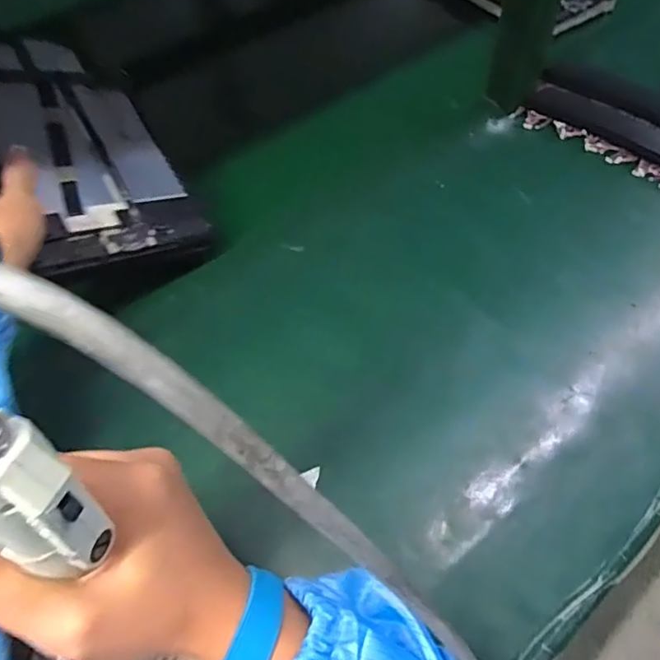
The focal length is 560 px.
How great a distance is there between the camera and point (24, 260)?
0.39 metres

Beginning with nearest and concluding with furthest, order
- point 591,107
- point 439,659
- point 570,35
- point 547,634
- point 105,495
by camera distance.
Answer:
point 105,495, point 439,659, point 547,634, point 591,107, point 570,35

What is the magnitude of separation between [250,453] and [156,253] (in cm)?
35.8

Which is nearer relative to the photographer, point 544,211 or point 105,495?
point 105,495

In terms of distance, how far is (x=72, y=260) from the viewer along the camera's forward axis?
1.398ft

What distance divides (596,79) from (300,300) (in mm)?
456

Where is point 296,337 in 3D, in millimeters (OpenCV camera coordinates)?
(-27, 5, 477)

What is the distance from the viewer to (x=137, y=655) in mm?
242

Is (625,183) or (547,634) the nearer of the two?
(547,634)

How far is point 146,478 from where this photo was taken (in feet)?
0.84

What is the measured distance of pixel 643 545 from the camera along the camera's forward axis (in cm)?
36.9

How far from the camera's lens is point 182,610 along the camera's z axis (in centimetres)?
25.6

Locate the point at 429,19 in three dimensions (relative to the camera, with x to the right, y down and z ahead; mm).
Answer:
(158, -492, 844)

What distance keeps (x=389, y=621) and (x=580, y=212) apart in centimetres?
41.2

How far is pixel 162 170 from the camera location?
20.20 inches

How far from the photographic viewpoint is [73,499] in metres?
0.21

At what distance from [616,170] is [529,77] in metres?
0.14

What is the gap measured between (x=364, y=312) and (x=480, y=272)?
0.12 m

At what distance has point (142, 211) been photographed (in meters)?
0.48

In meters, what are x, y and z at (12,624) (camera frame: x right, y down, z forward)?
(-0.115, 0.106, 0.225)

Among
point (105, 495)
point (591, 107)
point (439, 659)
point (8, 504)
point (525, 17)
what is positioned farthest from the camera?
point (591, 107)

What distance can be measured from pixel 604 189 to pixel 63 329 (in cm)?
56.0

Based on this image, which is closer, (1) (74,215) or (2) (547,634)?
(2) (547,634)
